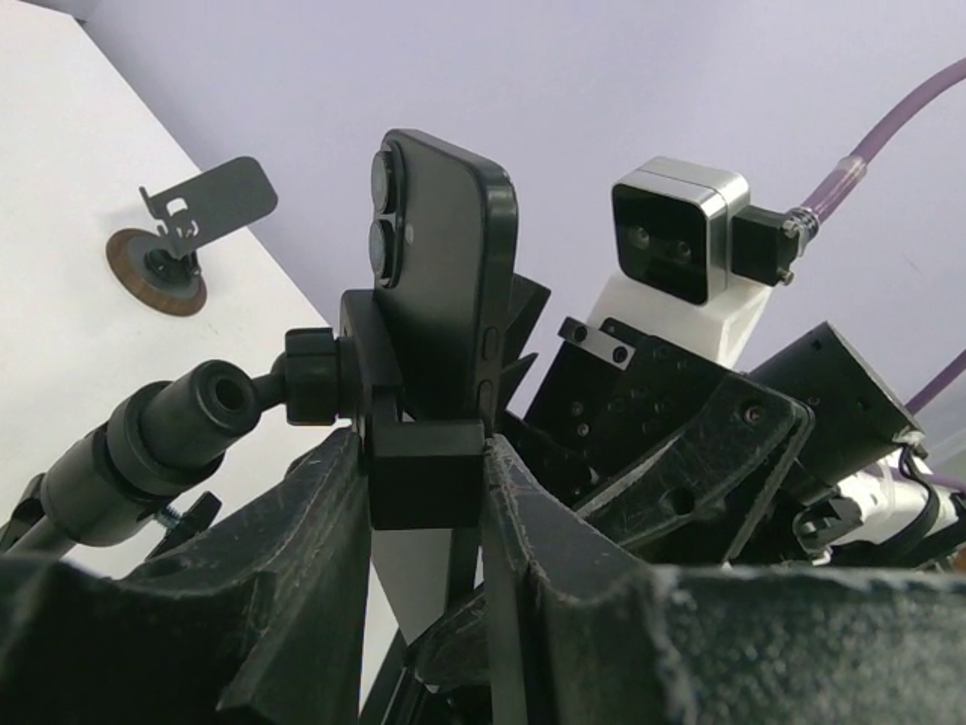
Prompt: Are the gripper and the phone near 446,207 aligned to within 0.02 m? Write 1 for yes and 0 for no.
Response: 0

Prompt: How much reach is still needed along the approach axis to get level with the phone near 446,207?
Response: Around 0.027 m to go.

